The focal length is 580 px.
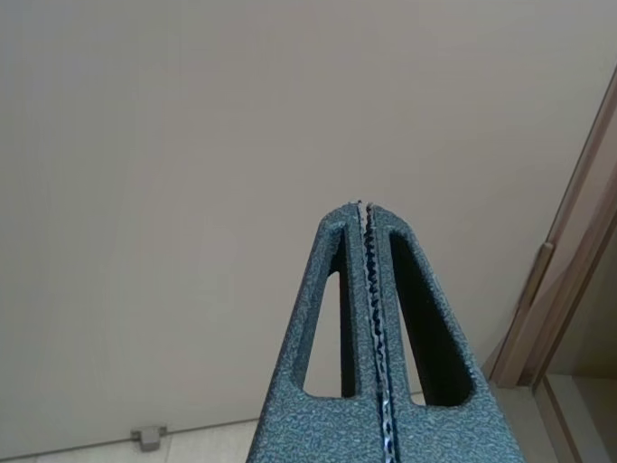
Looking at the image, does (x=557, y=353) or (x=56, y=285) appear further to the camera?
(x=557, y=353)

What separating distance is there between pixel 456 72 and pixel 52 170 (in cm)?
44.4

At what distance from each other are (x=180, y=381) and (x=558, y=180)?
22.93 inches

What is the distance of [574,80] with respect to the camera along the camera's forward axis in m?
0.678

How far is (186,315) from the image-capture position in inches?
29.41

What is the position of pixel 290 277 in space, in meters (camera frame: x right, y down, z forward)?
(-0.023, 0.060, 0.751)

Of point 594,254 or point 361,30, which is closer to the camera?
point 361,30

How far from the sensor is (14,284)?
660 mm

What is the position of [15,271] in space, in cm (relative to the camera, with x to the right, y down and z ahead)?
(-33.2, 4.6, 65.1)

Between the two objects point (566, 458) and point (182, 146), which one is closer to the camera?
point (182, 146)

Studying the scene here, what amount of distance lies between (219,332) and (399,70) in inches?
15.96

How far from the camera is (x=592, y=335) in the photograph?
2.992 feet

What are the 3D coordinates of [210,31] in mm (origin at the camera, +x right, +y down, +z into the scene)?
(-95, -192, 564)

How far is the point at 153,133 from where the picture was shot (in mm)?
606

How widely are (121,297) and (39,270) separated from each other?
0.099m

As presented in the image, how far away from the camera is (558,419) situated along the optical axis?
36.21 inches

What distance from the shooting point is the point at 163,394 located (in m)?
0.813

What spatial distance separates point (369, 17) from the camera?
588mm

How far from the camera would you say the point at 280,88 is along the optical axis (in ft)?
1.996

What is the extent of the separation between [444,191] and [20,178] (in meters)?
0.489

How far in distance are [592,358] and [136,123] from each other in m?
0.800
